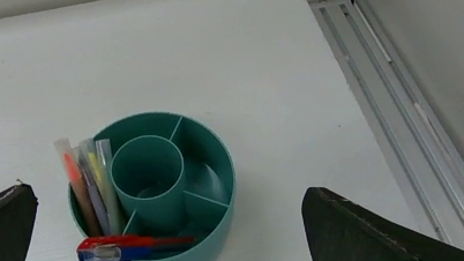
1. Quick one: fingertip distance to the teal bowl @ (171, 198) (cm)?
22.9 centimeters, roughly.
